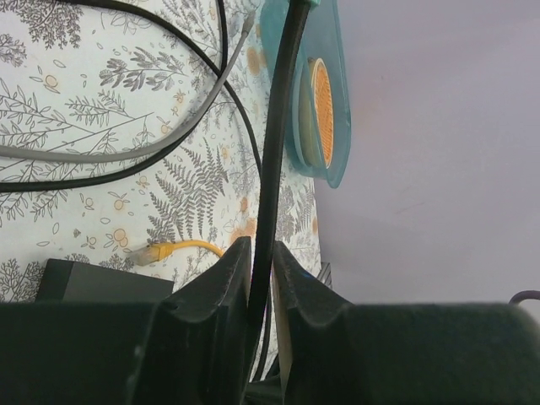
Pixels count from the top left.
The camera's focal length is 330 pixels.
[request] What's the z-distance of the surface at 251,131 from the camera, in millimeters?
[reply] approximately 459 mm
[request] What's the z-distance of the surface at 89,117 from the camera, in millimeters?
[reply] approximately 238 mm
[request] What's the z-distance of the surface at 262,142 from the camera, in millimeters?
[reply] approximately 510 mm
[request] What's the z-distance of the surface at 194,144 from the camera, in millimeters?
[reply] approximately 353 mm
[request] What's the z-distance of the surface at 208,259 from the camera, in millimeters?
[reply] approximately 377 mm
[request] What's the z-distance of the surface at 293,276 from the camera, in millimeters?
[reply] approximately 97 mm
